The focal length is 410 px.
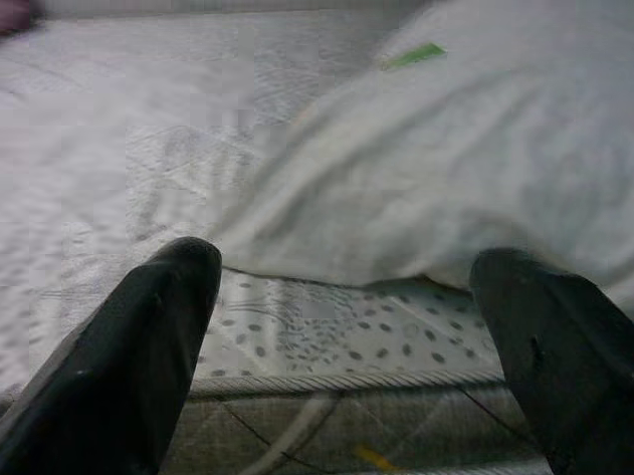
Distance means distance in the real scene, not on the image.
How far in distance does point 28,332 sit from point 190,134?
0.336 meters

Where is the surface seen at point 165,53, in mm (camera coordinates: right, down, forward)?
(-336, -407, 911)

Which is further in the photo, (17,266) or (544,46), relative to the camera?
(17,266)

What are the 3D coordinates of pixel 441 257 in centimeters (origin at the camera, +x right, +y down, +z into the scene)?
(7.8, 1.3, 25.6)

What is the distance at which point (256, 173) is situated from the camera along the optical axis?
1.062 feet

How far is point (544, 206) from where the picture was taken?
0.224 m

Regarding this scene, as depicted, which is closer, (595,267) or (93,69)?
(595,267)

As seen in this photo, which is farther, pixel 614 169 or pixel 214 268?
pixel 614 169

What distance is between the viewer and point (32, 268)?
1.107 ft

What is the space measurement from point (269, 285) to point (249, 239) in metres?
0.039

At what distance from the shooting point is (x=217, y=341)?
0.274 metres

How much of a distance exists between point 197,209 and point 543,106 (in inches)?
11.86

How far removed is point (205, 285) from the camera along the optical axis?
0.092 m

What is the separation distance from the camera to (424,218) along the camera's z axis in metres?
0.256

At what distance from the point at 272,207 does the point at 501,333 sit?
0.236m

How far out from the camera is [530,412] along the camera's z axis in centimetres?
7.9

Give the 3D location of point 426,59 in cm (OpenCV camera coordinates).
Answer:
(8.2, -13.2, 30.5)

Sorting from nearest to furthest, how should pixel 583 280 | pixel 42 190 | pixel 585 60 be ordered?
pixel 583 280 → pixel 585 60 → pixel 42 190

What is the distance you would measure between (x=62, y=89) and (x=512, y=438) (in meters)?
0.835

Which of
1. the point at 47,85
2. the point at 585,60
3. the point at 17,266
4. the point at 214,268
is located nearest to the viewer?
the point at 214,268

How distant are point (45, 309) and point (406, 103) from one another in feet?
0.971

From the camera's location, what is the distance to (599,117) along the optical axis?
0.227m

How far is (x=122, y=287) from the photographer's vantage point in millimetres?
72
